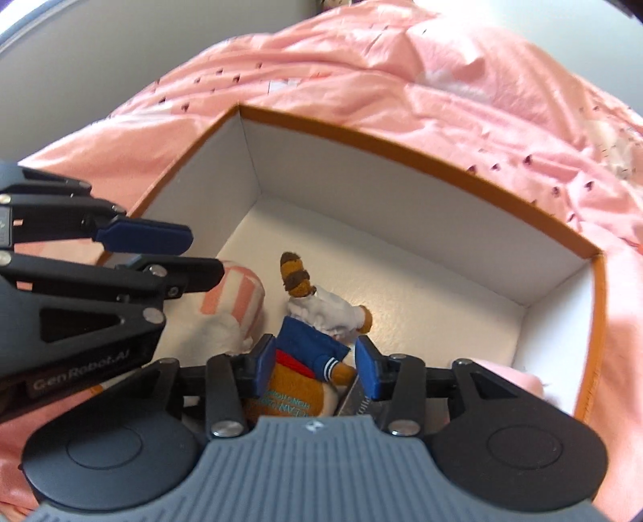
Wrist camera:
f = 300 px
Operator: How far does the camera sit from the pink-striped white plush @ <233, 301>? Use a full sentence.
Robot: From the lens, the pink-striped white plush @ <233, 301> is about 0.187 m away.
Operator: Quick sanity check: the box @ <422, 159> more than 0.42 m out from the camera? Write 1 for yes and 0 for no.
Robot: 0
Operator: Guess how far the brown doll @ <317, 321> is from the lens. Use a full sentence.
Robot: The distance from the camera to the brown doll @ <317, 321> is 0.189 m.
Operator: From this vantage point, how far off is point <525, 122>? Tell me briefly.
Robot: By my estimate, point <525, 122> is 0.313 m from the camera.
